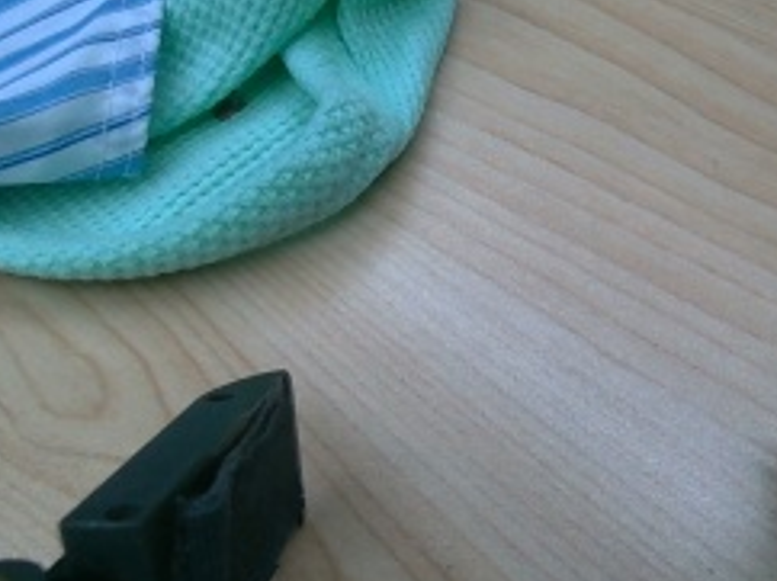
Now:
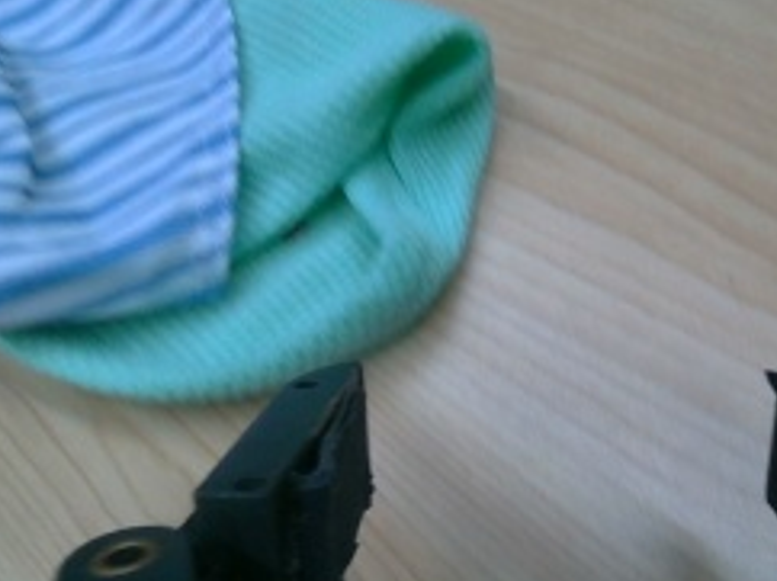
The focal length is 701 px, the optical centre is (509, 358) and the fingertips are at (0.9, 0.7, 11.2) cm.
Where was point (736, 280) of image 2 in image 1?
[722, 166]
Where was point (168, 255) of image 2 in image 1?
[75, 118]
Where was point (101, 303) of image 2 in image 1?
out of view
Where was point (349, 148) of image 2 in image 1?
[291, 10]
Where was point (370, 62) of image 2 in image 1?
out of view
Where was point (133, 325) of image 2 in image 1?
[33, 198]
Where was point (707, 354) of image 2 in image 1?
[690, 241]
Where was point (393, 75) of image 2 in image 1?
out of view
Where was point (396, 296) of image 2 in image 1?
[336, 168]
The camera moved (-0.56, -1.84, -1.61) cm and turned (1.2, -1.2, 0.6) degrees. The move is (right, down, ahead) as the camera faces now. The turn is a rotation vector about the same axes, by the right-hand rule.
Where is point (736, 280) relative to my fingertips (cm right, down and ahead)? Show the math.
In image 1: (722, 166)
Lens distortion: small
Corrected for the turn = (722, 166) rotated by (-1.2, 1.2, -0.6) degrees = (735, 178)
Parallax in y = 178 − 280 = -102 px
Pixels from centre = 178 − 358 = -180 px
Depth = (focal length × move down − pixels from centre × move ahead) ÷ parallax = (701 × (-1.84) − (-180) × (-1.61)) ÷ (-102) = (-1289.84 − 289.8) ÷ (-102) = -1579.64 ÷ (-102) = 15.5 cm
Right of the camera = (x − centre x) × depth ÷ focal length = (736 − 509) × 15.5 ÷ 701 = 5.0 cm
Down from the camera = (y − centre y) × depth ÷ focal length = (280 − 358) × 15.5 ÷ 701 = -1.7 cm
From the fingertips = (right, down, depth) − fingertips = (5.0, -1.7, 15.5) − (0.9, 0.7, 11.2) = (4.1, -2.4, 4.3) cm
Between the fingers? no
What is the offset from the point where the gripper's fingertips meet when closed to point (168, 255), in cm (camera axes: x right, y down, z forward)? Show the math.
In image 1: (75, 118)
Lens distortion: small
Corrected for the turn = (75, 118) rotated by (-1.2, 1.2, -0.6) degrees = (96, 142)
Parallax in y = 142 − 255 = -113 px
Pixels from centre = 142 − 358 = -216 px
Depth = (focal length × move down − pixels from centre × move ahead) ÷ parallax = (701 × (-1.84) − (-216) × (-1.61)) ÷ (-113) = (-1289.84 − 347.76) ÷ (-113) = -1637.6 ÷ (-113) = 14.5 cm
Right of the camera = (x − centre x) × depth ÷ focal length = (168 − 509) × 14.5 ÷ 701 = -7.1 cm
Down from the camera = (y − centre y) × depth ÷ focal length = (255 − 358) × 14.5 ÷ 701 = -2.1 cm
From the fingertips = (right, down, depth) − fingertips = (-7.1, -2.1, 14.5) − (0.9, 0.7, 11.2) = (-8.0, -2.8, 3.3) cm
Between the fingers? no
